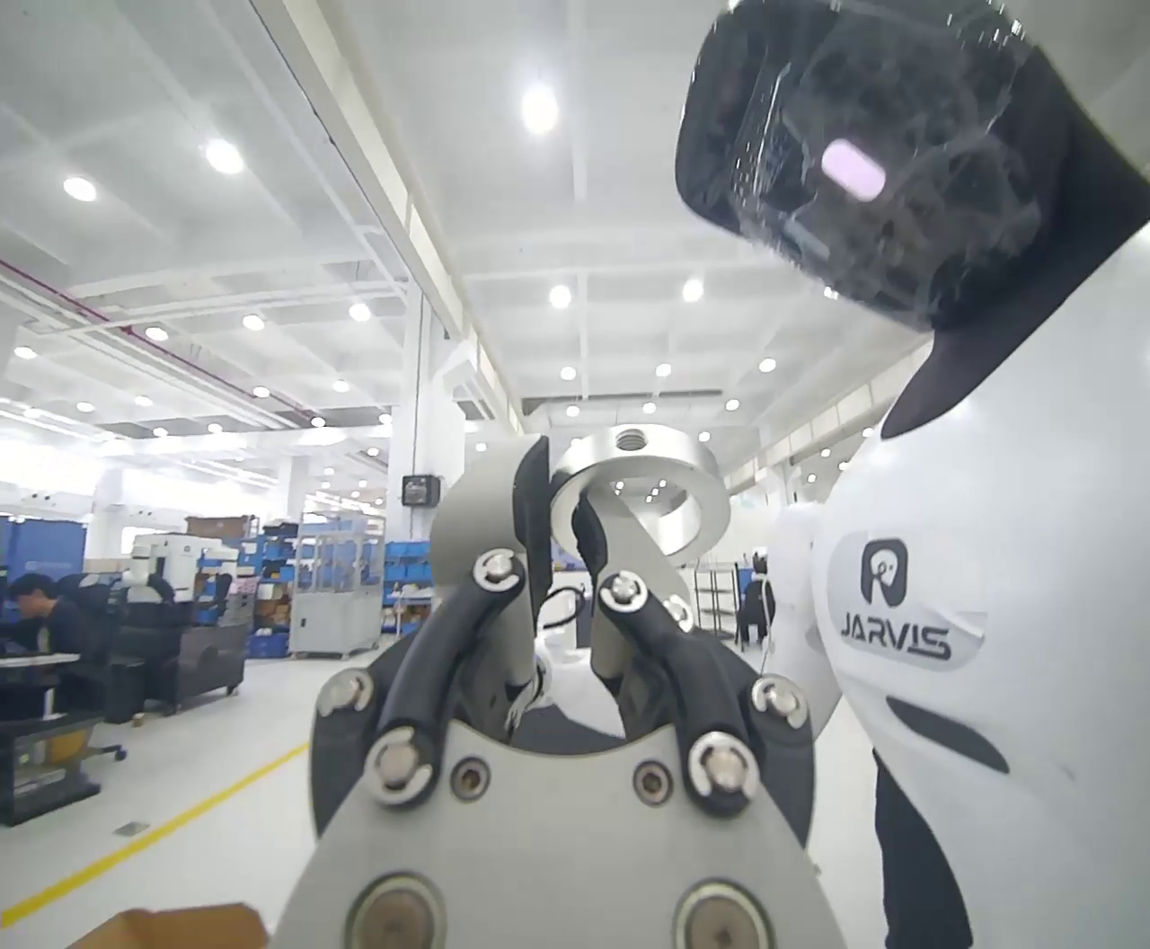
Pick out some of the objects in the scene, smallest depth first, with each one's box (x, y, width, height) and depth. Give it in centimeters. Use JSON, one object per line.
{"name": "blue storage bin", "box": [247, 631, 42, 28], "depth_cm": 534.8}
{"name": "white machine cabinet", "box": [288, 518, 96, 139], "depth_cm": 544.7}
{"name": "brown cardboard box", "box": [186, 516, 70, 24], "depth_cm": 610.3}

